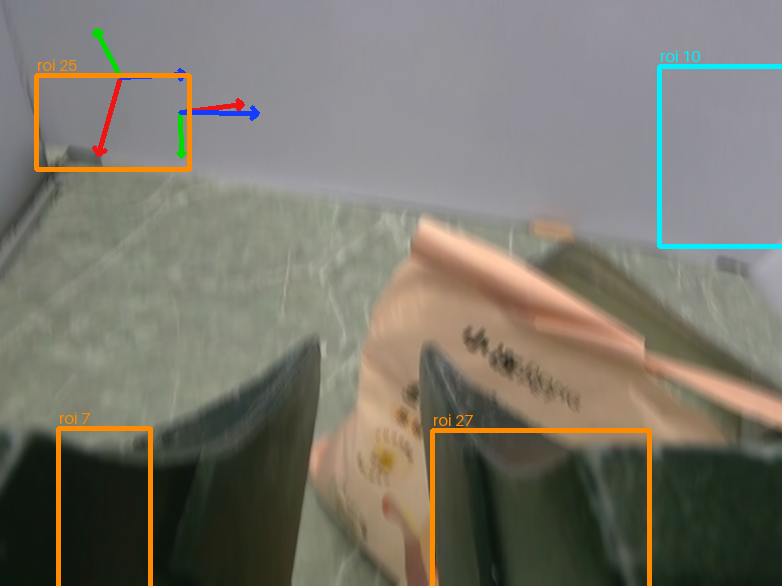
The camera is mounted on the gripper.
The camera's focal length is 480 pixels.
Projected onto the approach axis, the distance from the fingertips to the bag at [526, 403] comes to 34 mm.
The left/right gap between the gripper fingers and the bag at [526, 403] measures 76 mm to the right.
